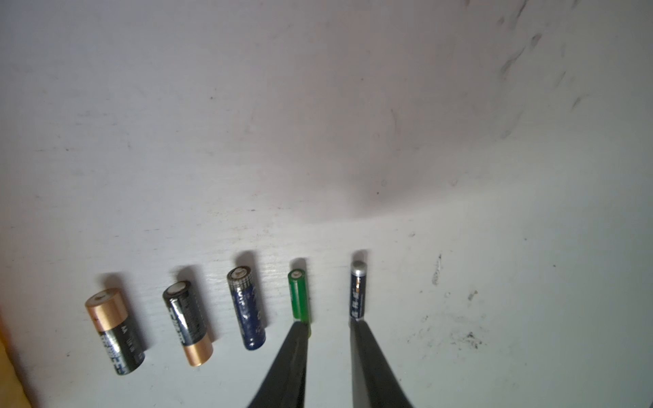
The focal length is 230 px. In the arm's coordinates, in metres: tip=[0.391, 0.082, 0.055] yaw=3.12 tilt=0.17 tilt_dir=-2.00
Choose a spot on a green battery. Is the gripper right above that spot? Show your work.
Green battery: at (298, 274)
Going straight down, the gripper lands at: (322, 269)
Gap right in the picture ≈ -0.014 m
Gap up in the picture ≈ 0.001 m
Picture right, in the arm's axes = (cos(yaw), sin(yaw)) = (cos(3.12), sin(3.12)) = (-1.000, 0.022)
Picture up, in the arm's axes = (-sin(yaw), cos(yaw)) = (-0.022, -1.000)
Move = gap right × picture right + gap up × picture up = -0.014 × (-1.000, 0.022) + 0.001 × (-0.022, -1.000) = (0.014, -0.001) m
Target = tip + move = (0.391, 0.082) + (0.014, -0.001) = (0.405, 0.081) m
Length of the move = √(0.014² + (-0.001)²) = 0.014 m
Lined up (within 0.02 m)? 0.014 < 0.02, so yes
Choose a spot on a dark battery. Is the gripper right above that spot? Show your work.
Dark battery: at (239, 278)
Going straight down, the gripper lands at: (322, 269)
Gap right in the picture ≈ -0.045 m
Gap up in the picture ≈ 0.003 m
Picture right, in the arm's axes = (cos(yaw), sin(yaw)) = (cos(3.12), sin(3.12)) = (-1.000, 0.022)
Picture up, in the arm's axes = (-sin(yaw), cos(yaw)) = (-0.022, -1.000)
Move = gap right × picture right + gap up × picture up = -0.045 × (-1.000, 0.022) + 0.003 × (-0.022, -1.000) = (0.045, -0.004) m
Target = tip + move = (0.391, 0.082) + (0.045, -0.004) = (0.436, 0.078) m
Length of the move = √(0.045² + (-0.004)²) = 0.045 m
Lined up (within 0.02 m)? 0.045 ≥ 0.02, so no
